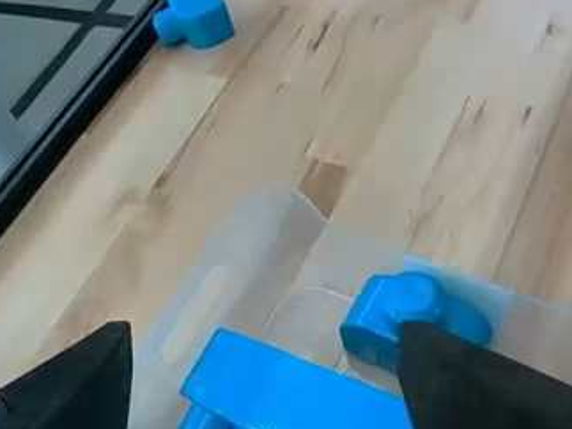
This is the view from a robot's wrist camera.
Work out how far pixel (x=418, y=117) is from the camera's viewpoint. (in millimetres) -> About 392 millimetres from the camera.
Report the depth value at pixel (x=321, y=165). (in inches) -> Pixel (x=321, y=165) sits about 15.2 inches away.
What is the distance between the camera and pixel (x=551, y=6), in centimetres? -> The camera is 42.5 centimetres from pixel (x=551, y=6).
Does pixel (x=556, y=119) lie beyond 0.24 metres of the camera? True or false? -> True.
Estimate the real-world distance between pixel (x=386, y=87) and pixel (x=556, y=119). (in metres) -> The distance is about 0.107 metres.
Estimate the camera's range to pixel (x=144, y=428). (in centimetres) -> Looks like 30.2 centimetres.
